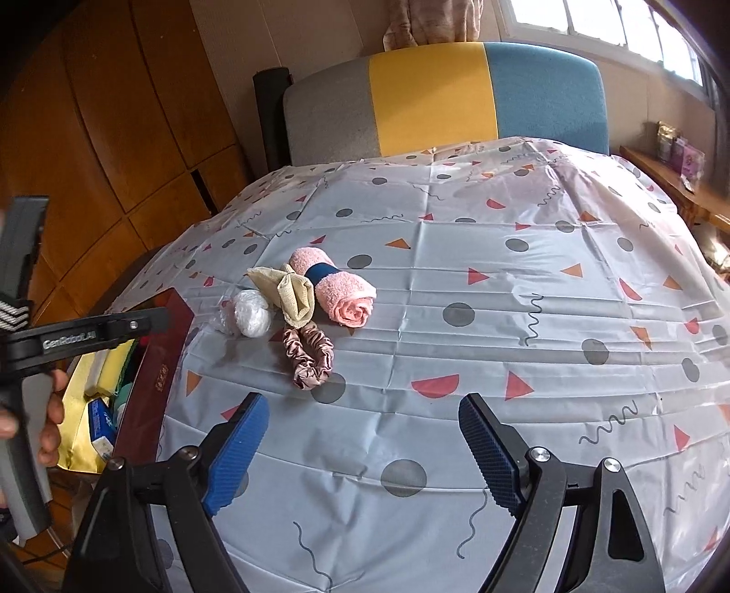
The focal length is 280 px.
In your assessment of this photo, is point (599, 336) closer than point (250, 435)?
No

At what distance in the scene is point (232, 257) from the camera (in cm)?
45.0

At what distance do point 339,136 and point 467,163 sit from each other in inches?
19.53

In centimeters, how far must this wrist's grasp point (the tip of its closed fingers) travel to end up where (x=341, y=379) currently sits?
10.6

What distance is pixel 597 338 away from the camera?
192mm

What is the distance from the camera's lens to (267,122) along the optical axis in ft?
3.021

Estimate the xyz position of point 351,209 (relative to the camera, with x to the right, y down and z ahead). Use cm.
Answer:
(-2.1, -19.7, 47.9)

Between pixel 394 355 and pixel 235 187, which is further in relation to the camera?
pixel 235 187

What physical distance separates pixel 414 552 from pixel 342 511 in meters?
0.056

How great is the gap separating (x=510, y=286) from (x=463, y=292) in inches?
2.04

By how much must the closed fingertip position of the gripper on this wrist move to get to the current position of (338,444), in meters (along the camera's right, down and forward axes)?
(-0.019, 0.056, 0.064)

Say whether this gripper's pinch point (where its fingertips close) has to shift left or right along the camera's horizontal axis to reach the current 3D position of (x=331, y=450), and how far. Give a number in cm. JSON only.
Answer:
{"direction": "left", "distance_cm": 2.4}

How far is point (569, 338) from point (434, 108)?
30.51 inches

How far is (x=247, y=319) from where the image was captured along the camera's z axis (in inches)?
10.18

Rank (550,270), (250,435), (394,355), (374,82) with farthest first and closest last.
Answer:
(374,82)
(550,270)
(394,355)
(250,435)

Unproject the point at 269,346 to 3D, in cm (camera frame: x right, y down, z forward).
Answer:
(-9.5, 2.8, 27.6)

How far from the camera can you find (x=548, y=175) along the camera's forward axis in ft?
1.199

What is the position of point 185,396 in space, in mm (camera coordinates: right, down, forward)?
(-191, 83, 251)

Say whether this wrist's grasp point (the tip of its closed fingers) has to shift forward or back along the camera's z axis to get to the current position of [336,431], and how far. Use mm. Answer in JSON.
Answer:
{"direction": "forward", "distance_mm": 72}

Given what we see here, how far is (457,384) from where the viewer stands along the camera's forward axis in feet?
0.677

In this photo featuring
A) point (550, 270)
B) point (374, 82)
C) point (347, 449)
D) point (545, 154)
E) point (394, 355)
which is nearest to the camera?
point (347, 449)

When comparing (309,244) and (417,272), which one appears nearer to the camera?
(417,272)

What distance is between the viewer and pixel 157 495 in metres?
0.053

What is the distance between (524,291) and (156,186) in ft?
4.300

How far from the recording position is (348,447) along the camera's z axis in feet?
0.623

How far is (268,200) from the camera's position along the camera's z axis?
587 millimetres
